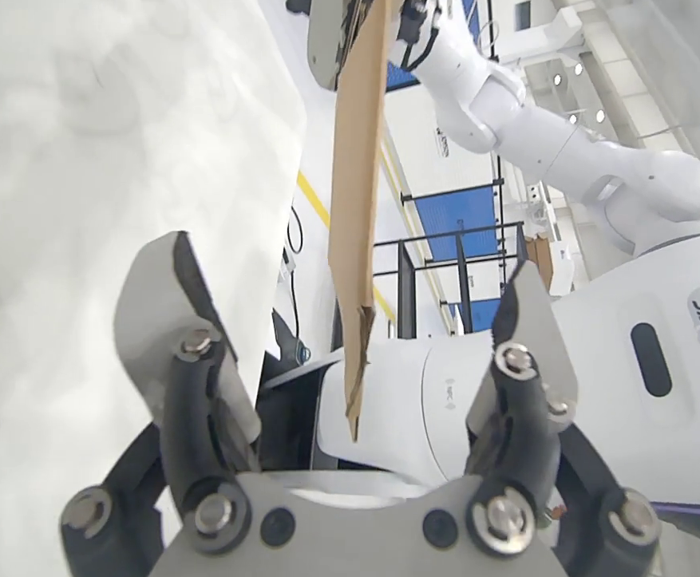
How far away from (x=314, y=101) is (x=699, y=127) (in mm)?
4227

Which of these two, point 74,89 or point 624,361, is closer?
point 74,89

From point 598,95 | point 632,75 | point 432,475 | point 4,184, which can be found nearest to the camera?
point 4,184

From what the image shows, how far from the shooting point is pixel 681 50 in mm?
3685

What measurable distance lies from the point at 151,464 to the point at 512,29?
6.628 meters

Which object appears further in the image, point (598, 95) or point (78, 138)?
point (598, 95)

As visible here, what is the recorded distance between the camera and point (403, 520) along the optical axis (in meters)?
0.061

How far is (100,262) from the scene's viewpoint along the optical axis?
0.268 meters

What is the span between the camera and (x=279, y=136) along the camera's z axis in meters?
0.560

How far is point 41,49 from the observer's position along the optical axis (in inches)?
8.97

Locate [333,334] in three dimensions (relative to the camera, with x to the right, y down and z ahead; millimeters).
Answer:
(-96, 267, 2259)

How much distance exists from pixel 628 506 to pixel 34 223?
0.297 metres

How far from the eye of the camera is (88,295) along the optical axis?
257 millimetres

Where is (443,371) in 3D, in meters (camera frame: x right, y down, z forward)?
(0.127, 0.112, 0.524)

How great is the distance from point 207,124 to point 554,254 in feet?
6.397

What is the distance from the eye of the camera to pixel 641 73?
4141 millimetres

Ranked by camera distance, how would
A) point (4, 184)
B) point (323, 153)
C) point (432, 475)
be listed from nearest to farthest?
point (4, 184) → point (432, 475) → point (323, 153)

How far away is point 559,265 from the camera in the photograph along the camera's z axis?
1.941 metres

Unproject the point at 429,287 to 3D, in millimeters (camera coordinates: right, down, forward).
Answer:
(860, -9, 4115)

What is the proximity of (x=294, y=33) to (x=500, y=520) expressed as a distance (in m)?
2.668

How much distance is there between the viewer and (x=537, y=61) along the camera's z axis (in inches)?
197.44

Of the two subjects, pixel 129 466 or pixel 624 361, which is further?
pixel 624 361

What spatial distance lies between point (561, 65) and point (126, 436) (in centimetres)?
654.8
